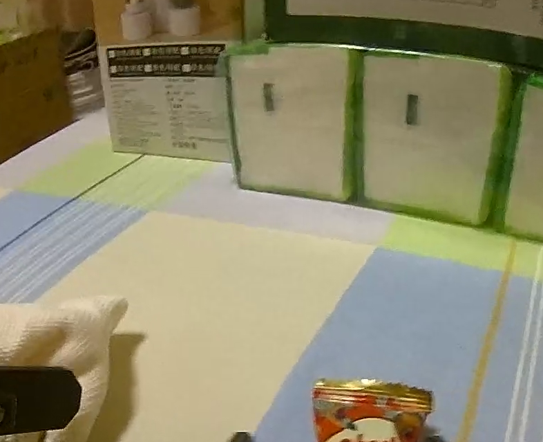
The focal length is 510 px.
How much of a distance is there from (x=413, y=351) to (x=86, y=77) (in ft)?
4.25

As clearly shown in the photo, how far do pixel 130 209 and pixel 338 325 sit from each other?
0.17 metres

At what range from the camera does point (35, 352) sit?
0.15 metres

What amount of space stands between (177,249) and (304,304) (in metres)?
0.09

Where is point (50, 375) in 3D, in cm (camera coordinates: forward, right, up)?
(13.4, -6.4, -4.1)

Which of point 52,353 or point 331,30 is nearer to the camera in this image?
point 52,353

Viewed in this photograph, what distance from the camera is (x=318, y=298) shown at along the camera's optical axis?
0.24 m

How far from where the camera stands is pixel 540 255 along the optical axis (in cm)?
25.6

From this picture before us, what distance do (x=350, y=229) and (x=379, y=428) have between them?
166 millimetres

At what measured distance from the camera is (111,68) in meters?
0.39

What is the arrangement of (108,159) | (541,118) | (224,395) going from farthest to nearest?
(108,159) > (541,118) > (224,395)

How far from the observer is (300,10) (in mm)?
278

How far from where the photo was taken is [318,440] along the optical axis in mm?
134

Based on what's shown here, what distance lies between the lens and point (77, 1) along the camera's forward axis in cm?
156.6

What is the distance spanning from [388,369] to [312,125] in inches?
6.26

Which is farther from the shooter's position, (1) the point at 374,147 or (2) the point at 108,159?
(2) the point at 108,159

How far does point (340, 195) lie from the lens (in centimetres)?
31.3

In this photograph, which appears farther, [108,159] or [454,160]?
[108,159]

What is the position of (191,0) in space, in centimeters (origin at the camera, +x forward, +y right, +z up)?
(33.4, -5.8, 15.4)

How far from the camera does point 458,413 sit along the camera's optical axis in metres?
0.17

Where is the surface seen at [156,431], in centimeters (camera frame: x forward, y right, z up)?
(17.3, -4.3, -7.4)

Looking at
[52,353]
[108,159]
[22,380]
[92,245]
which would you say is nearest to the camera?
[22,380]

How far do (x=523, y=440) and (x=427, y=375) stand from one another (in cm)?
4.6
